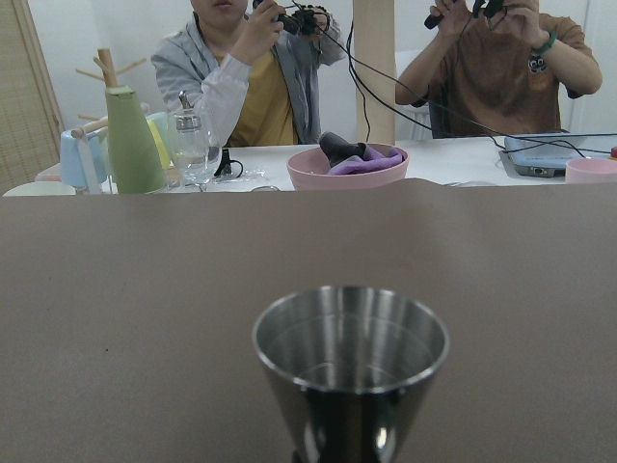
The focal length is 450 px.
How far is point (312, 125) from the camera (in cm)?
140.3
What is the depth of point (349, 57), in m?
1.075
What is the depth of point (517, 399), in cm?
23.4
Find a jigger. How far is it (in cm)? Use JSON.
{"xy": [352, 356], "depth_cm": 17.5}
